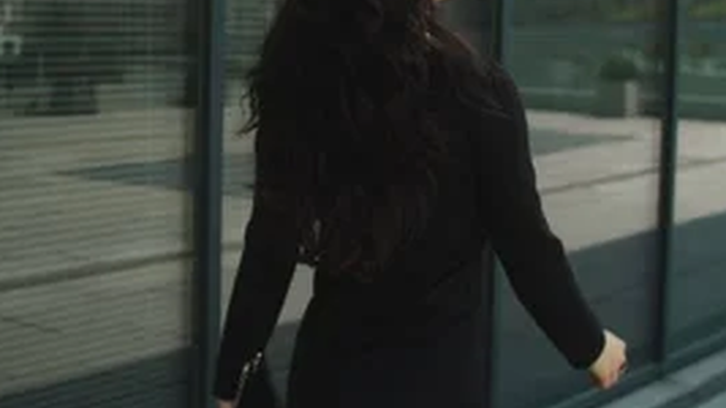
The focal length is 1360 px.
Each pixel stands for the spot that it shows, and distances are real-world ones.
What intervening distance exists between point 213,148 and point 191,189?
0.45 feet

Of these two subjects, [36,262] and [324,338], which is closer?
[324,338]

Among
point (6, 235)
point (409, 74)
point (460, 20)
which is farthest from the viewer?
point (460, 20)

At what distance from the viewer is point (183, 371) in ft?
13.0

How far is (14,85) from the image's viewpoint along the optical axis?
129 inches

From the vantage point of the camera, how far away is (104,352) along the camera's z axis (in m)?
3.67

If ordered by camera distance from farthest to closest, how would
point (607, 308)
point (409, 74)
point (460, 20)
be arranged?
point (607, 308)
point (460, 20)
point (409, 74)

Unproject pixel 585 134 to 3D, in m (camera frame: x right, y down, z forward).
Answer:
(0.94, -0.30, 5.84)

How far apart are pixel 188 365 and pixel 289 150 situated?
179cm

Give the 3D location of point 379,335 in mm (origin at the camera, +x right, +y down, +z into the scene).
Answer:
(27, 222, 2329)

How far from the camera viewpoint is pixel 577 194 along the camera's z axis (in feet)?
19.1

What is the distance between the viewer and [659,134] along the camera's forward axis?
646 centimetres

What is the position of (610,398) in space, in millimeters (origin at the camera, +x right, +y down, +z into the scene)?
(1073, 843, 6069)

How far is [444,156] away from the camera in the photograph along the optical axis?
7.37ft

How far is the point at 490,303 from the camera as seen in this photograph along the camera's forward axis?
5.16 meters

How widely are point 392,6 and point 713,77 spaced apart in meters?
4.98

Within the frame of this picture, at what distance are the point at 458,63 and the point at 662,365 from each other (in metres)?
4.49

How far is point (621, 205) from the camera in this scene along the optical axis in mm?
6162

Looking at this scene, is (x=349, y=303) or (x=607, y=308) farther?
(x=607, y=308)

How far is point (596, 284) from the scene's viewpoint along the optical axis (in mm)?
6040

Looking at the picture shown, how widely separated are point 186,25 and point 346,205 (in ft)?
5.66

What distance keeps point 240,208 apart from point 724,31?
12.2 feet
